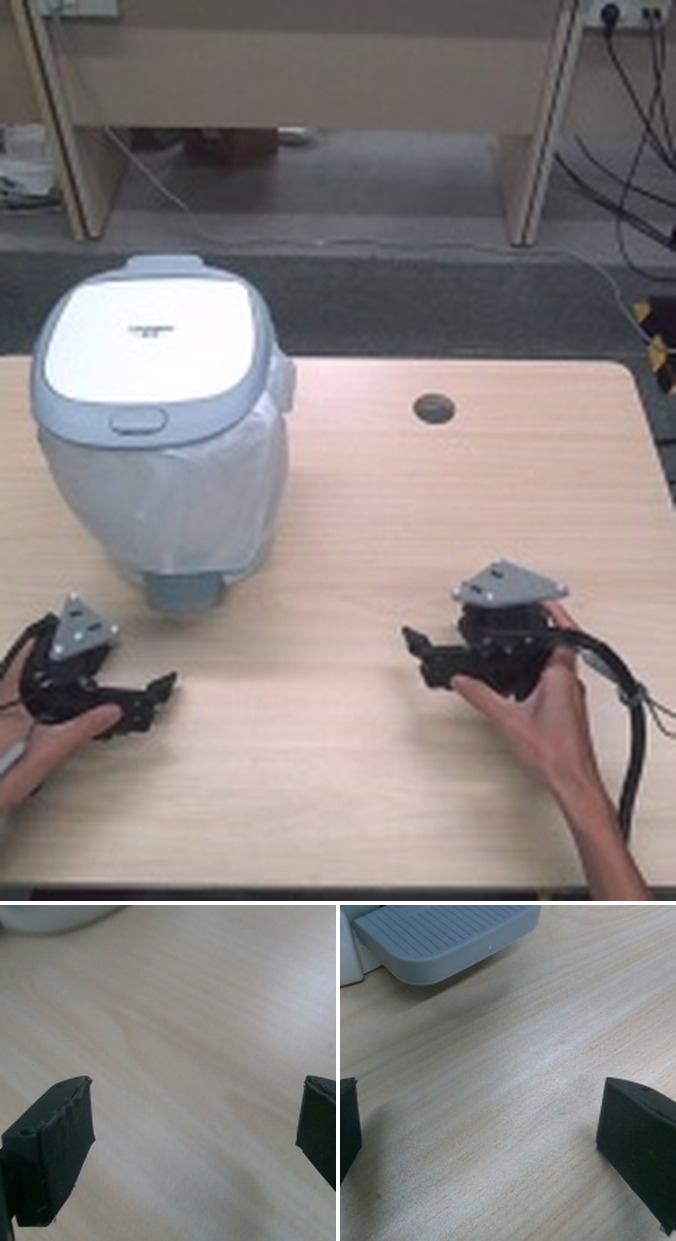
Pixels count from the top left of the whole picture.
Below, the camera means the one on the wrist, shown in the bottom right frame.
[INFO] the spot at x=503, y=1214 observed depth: 9.6 cm
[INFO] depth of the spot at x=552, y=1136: 11.1 cm
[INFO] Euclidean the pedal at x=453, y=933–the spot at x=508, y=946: 5.2 cm
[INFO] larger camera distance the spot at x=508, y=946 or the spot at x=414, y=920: the spot at x=508, y=946
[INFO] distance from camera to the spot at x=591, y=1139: 11.3 cm
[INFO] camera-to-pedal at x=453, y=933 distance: 11.0 cm
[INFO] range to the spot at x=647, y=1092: 8.6 cm
